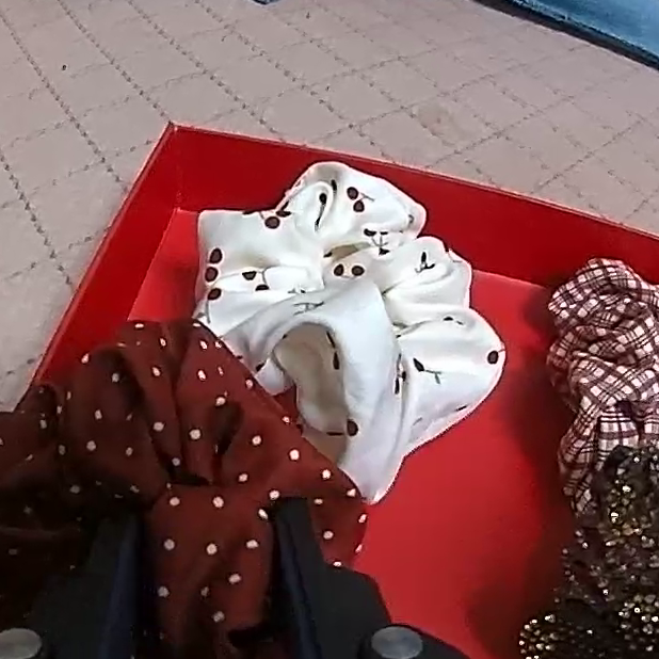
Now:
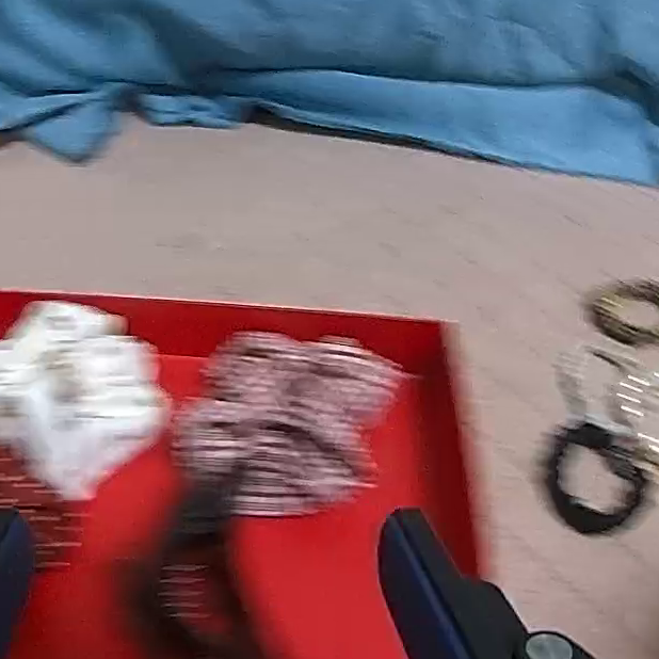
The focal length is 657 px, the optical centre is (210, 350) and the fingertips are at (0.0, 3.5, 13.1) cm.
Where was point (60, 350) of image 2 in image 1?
[360, 245]
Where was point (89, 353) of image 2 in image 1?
[396, 257]
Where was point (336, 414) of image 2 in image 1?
out of view
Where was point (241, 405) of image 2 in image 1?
[636, 373]
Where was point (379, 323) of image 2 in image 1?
out of view
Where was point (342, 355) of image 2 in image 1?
out of view
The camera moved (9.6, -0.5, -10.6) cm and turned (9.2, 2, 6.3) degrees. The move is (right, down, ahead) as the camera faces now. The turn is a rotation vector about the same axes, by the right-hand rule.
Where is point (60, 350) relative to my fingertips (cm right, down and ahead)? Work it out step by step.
Match in image 1: (360, 245)
Lens distortion: small
Without the rotation = (360, 245) rotated by (-9.2, -2, -6.3) degrees = (328, 337)
Disparity in x = 328 - 60 = 268 px
Pixels from centre = 328 - 210 = 118 px
Depth = (focal length * move right - pixels from centre * move ahead) / disparity = (657 * 9.6 - 118 * (-10.6)) / 268 = (6307.2 - (-1250.8)) / 268 = 7558 / 268 = 28.2 cm
Right of the camera ~ -6.6 cm
Down from the camera ~ 0.0 cm
Offset = (right, down, depth) - fingertips = (-6.6, 0.0, 28.2) - (0.0, 3.5, 13.1) = (-6.6, -3.5, 15.1) cm
If I closed now, would that point be between the fingertips? no
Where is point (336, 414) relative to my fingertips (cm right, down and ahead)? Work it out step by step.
Match in image 1: out of view, so can't triangulate
Depth by eye ~ 24.2 cm
Right of the camera = (x - centre x) * depth / focal length = (336 - 210) * 24.2 / 657 = 4.6 cm
Down from the camera = (y - centre y) * depth / focal length = (414 - 350) * 24.2 / 657 = 2.4 cm
Offset = (right, down, depth) - fingertips = (4.6, 2.4, 24.2) - (0.0, 3.5, 13.1) = (4.6, -1.1, 11.1) cm
If I closed now, would that point be between the fingertips? no
